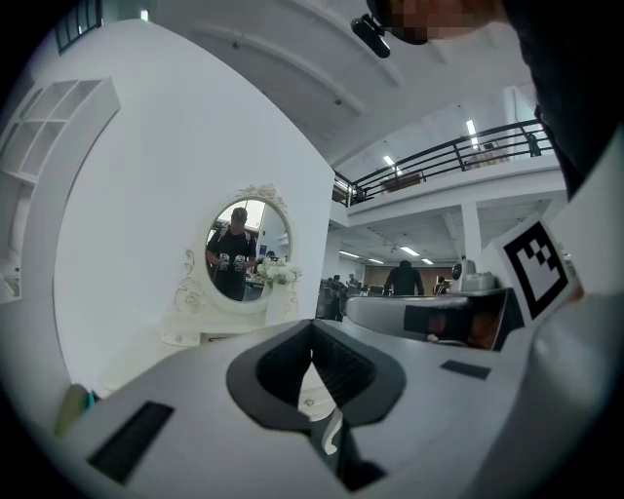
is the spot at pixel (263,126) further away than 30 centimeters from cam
Yes.
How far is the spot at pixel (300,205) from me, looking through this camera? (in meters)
Roughly 0.899 meters from the viewpoint.
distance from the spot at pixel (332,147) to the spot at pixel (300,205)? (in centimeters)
Just about 428.0 centimeters.
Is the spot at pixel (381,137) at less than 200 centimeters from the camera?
No.
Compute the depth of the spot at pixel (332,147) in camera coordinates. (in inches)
The depth is 156.1 inches.
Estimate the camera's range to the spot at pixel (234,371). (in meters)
0.048 meters or so.
